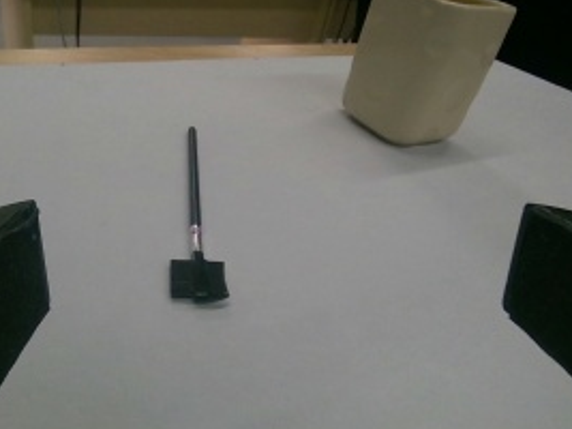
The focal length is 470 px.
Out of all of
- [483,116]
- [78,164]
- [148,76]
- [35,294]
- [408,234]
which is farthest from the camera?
[483,116]

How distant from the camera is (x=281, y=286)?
0.222m

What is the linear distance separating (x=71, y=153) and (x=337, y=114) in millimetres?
226

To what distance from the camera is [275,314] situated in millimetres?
207

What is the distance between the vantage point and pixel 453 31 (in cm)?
32.4

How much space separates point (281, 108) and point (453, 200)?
154 millimetres

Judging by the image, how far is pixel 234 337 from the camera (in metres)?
0.191

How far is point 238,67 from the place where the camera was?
1.489 ft

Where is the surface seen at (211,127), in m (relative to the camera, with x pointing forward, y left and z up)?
(0.336, 0.055, 0.064)

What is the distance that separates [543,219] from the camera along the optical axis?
0.302ft

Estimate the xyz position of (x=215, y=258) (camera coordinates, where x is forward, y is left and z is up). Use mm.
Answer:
(226, 35, -22)

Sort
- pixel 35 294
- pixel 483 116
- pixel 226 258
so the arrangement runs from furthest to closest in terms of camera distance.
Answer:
pixel 483 116 > pixel 226 258 > pixel 35 294

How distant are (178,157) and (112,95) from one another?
10.0 cm

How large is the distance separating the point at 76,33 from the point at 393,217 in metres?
1.472

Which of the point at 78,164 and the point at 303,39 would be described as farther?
the point at 303,39

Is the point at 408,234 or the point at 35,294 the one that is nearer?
the point at 35,294

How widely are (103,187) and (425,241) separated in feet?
0.612

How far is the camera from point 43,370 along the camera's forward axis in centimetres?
15.6

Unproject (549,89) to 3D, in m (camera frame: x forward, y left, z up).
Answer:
(0.620, -0.324, 0.156)

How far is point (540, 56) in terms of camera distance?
1.110 metres

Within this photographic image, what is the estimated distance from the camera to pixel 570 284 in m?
0.085

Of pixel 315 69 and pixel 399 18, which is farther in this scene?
pixel 315 69

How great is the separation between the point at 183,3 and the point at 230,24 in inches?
8.49
